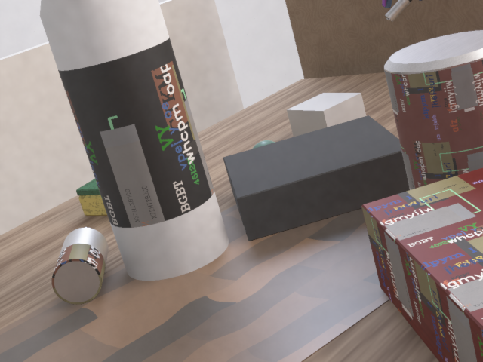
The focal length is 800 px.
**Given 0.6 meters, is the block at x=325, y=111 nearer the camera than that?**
No

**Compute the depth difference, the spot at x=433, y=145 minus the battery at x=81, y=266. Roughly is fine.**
Approximately -0.07 meters

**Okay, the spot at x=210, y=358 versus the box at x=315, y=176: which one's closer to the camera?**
The spot at x=210, y=358

